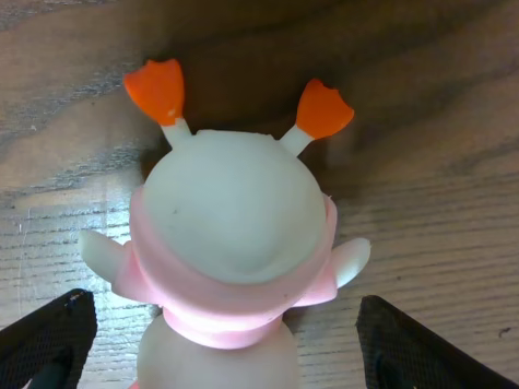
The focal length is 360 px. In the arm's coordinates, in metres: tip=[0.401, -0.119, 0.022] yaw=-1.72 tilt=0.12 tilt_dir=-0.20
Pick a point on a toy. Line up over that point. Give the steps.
Toy: at (228, 258)
Spot straight below the gripper: (223, 320)
Error right in the image ≈ 0.001 m
Error up in the image ≈ 0.026 m
Image right, in the arm's axes = (cos(yaw), sin(yaw)) = (cos(-1.72), sin(-1.72)) = (-0.149, -0.989)
Image up, in the arm's axes = (-sin(yaw), cos(yaw)) = (0.989, -0.149)
Move = error right × image right + error up × image up = 0.001 × (-0.149, -0.989) + 0.026 × (0.989, -0.149) = (0.026, -0.005) m
Target = tip + move = (0.401, -0.119) + (0.026, -0.005) = (0.427, -0.124) m
Length of the move = √(0.026² + (-0.005)²) = 0.026 m
Lined up already (within 0.02 m)? 0.026 ≥ 0.02, so no
